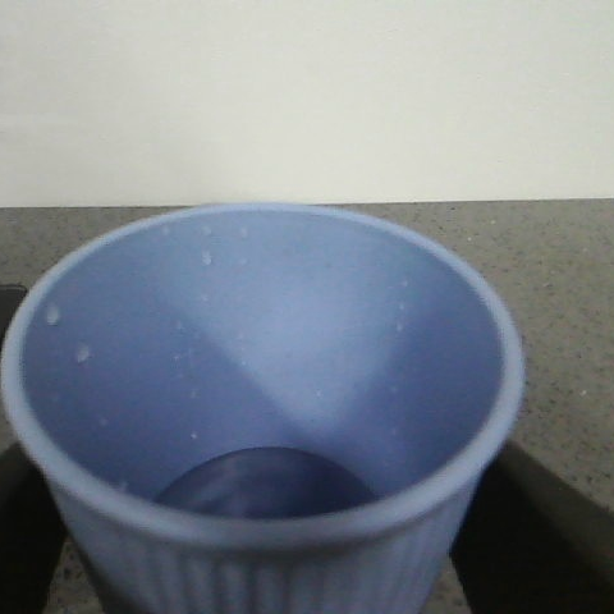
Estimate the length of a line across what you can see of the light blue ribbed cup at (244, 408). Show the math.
Physical size ≈ 6.9 cm
Edges: (4, 408), (519, 408)
Size in the image = 519 - 4 = 515 px
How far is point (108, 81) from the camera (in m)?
0.359
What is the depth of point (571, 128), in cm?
38.7
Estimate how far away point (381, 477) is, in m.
0.138
